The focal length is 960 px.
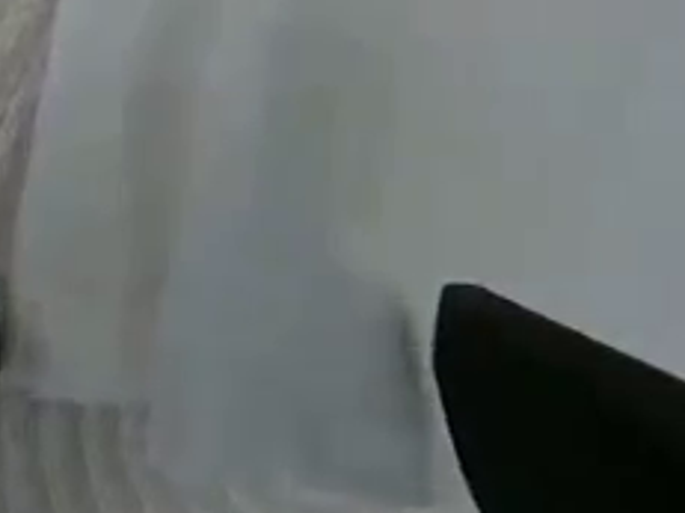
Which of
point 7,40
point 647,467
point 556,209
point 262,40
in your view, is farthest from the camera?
point 556,209

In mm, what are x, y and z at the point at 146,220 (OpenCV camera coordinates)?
(-24, -4, 118)

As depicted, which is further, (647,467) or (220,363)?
(220,363)

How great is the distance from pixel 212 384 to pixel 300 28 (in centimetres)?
4.9

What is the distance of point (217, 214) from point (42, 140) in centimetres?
2.6

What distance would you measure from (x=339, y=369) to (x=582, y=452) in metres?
0.063

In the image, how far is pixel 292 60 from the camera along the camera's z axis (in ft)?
0.419

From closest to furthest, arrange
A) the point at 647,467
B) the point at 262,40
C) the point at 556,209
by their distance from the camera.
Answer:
1. the point at 647,467
2. the point at 262,40
3. the point at 556,209

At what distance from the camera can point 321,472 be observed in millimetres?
149

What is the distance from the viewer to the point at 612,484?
82mm

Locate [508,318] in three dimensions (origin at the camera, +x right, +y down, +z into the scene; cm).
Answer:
(1.6, 0.6, 10.2)

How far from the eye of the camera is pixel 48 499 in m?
0.120

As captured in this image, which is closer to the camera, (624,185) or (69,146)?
(69,146)

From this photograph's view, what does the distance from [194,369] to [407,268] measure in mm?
39

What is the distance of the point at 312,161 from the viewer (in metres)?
0.133

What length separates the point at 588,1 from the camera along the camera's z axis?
0.554 feet

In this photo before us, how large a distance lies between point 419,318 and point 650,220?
0.194ft

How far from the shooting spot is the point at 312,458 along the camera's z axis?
14.7 cm

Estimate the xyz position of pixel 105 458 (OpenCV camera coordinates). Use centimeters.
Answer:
(-3.1, 2.6, 12.5)

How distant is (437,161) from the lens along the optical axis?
0.151 m

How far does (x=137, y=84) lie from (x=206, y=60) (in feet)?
0.033

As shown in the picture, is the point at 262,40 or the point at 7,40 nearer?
the point at 7,40

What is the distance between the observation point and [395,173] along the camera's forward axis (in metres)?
0.145
